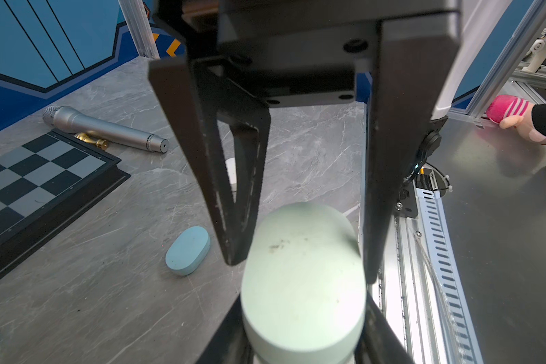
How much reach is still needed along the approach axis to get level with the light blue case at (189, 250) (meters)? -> 0.163 m.
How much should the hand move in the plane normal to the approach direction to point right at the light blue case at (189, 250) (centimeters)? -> Left: 14.7 cm; down: 14.0 cm.
